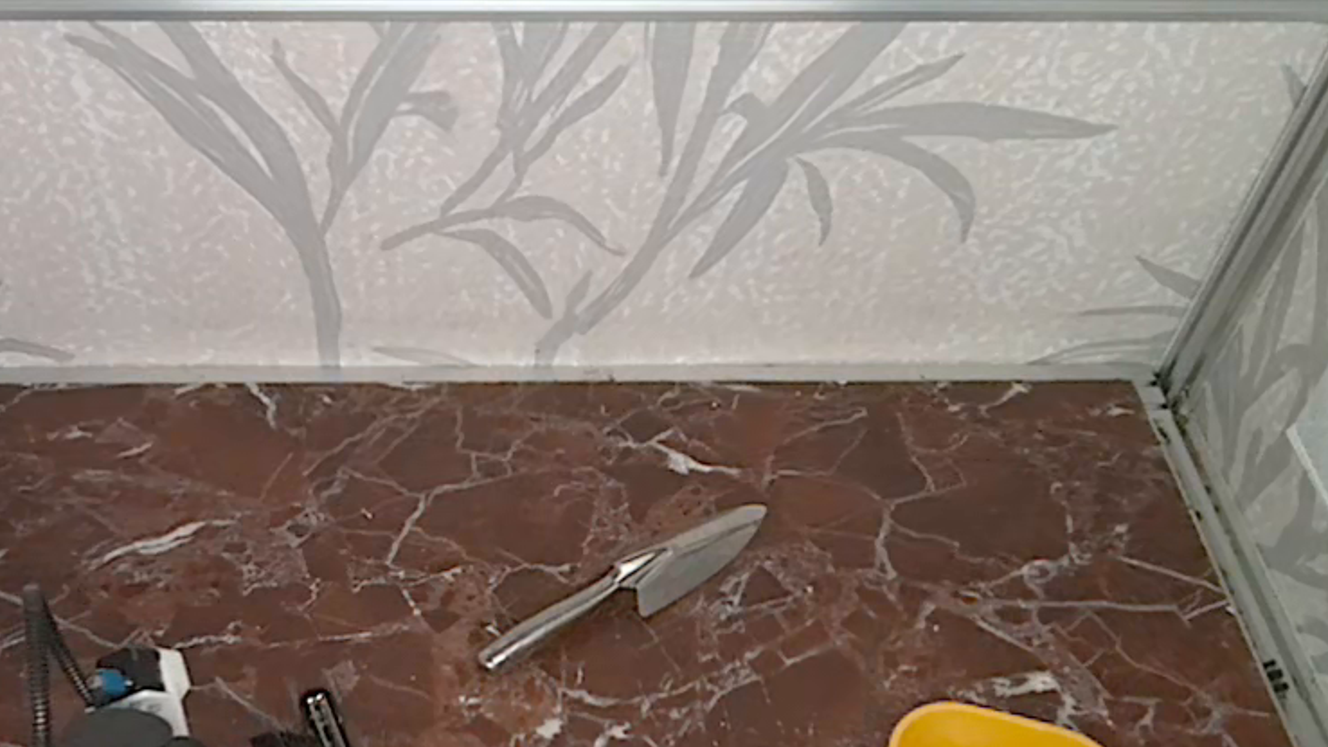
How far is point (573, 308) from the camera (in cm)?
122.7
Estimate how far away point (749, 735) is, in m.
1.005
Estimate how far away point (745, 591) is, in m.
1.088
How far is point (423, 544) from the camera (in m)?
1.119
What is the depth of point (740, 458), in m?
1.185
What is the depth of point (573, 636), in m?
1.050
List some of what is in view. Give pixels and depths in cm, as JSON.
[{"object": "silver metal trowel", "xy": [661, 573], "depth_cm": 108.1}]
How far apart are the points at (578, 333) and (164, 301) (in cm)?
38.4
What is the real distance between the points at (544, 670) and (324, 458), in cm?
29.2
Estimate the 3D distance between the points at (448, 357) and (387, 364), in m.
0.060
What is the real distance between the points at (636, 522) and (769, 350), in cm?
25.4
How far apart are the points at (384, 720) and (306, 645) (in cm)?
9.5
